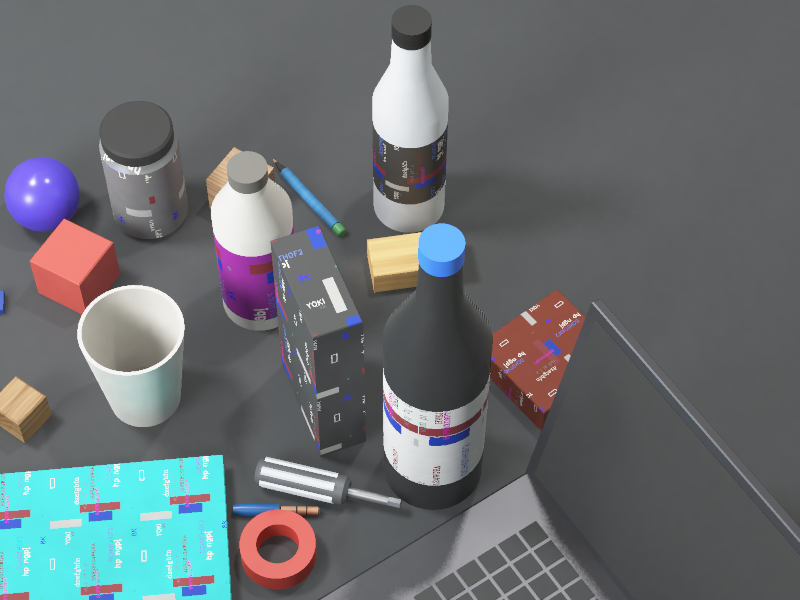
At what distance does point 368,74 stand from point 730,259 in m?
0.36

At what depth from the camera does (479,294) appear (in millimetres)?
1526

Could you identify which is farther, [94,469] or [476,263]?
[476,263]

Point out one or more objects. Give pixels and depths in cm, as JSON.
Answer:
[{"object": "cup", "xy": [135, 344], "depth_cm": 146.0}, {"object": "cube", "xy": [75, 266], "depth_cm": 148.2}]

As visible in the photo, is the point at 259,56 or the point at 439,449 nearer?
the point at 439,449

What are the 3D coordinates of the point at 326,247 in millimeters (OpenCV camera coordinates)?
(-53, -38, 1339)

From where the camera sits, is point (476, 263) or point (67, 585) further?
point (476, 263)

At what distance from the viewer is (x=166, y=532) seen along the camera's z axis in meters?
1.39

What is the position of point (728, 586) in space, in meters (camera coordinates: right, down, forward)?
(0.221, 0.192, 1.251)

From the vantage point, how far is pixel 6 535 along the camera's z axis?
1388 mm

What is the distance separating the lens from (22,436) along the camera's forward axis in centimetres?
143.8

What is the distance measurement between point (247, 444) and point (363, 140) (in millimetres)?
312

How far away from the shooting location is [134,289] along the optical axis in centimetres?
141.1

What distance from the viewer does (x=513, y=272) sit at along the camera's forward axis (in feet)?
5.05

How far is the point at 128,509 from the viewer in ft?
4.59

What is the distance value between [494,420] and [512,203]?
21.2 centimetres

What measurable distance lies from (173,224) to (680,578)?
524 millimetres

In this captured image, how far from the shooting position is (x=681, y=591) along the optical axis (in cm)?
130.1
